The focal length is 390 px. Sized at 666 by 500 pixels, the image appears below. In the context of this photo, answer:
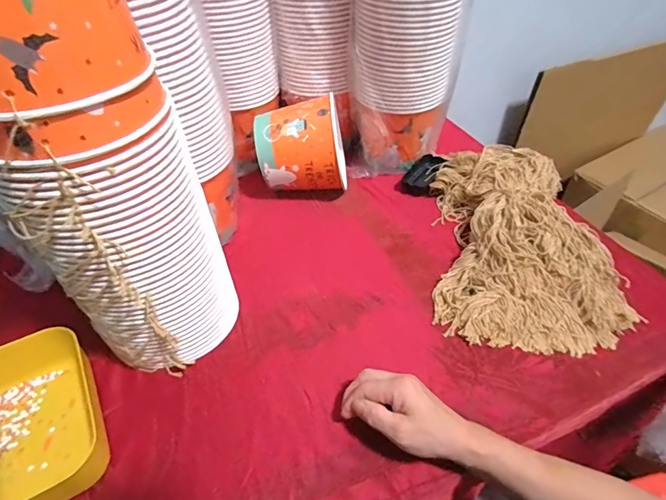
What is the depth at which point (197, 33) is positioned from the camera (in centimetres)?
49.1

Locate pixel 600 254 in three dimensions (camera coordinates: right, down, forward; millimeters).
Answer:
(376, 6, 536)

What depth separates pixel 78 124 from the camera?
29.3 centimetres

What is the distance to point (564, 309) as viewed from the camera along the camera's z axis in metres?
0.505

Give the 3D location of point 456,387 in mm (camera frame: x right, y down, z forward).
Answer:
(148, 165, 455)

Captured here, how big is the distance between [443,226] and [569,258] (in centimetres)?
20.4

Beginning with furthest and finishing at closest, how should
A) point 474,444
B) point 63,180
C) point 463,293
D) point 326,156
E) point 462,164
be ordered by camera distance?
point 462,164
point 326,156
point 463,293
point 474,444
point 63,180

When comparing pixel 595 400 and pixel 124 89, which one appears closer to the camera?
pixel 124 89

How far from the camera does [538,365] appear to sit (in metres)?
0.469

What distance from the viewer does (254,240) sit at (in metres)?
0.661

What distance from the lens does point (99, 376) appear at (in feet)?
1.579

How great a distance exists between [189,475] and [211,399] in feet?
0.273

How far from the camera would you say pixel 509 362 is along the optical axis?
1.564 ft

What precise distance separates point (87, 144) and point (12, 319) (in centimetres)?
42.6

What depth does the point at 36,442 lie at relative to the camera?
0.431 meters

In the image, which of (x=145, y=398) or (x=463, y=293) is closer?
(x=145, y=398)

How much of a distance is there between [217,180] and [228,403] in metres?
0.310

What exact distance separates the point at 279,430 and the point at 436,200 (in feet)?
1.578

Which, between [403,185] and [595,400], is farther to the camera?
[403,185]

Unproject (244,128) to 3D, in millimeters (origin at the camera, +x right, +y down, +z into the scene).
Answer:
(-160, -219, 739)

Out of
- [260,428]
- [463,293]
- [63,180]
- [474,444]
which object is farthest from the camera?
[463,293]

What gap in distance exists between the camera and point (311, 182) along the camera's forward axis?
2.264ft

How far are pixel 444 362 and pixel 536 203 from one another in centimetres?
28.8
